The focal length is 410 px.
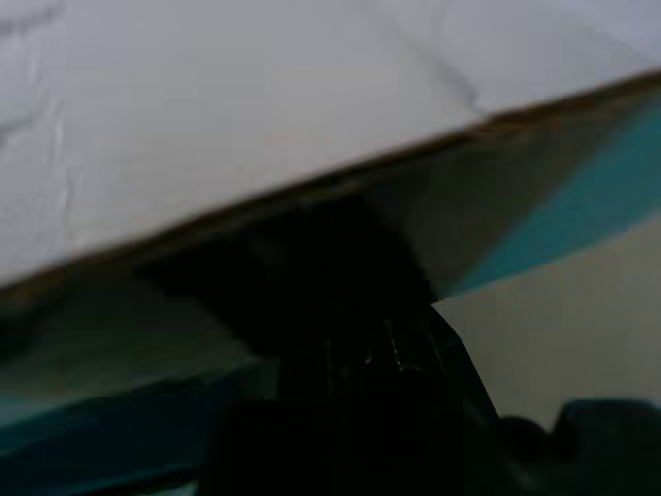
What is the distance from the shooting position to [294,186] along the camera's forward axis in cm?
6.7

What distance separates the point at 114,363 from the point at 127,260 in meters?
0.023

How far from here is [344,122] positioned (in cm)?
7.8

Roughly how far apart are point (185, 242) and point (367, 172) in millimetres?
31

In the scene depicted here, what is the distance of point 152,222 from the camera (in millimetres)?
68

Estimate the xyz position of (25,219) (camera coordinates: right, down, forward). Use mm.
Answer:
(-49, -4, 66)

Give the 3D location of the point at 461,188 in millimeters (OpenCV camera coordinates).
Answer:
(26, -11, 77)

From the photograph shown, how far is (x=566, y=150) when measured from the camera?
0.079 metres

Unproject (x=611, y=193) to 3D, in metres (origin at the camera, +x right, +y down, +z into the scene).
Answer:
(0.069, -0.013, 0.097)

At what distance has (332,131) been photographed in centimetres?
7.6

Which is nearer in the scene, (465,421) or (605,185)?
(465,421)

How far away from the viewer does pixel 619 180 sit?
3.65 inches

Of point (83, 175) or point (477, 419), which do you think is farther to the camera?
point (83, 175)

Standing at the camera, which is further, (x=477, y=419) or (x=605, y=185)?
(x=605, y=185)

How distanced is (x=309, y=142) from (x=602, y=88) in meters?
0.053

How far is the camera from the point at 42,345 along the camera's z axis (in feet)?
0.216

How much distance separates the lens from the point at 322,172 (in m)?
0.067

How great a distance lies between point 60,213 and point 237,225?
40 mm

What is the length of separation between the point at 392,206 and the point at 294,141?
0.069ft

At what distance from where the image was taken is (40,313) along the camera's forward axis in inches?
2.41
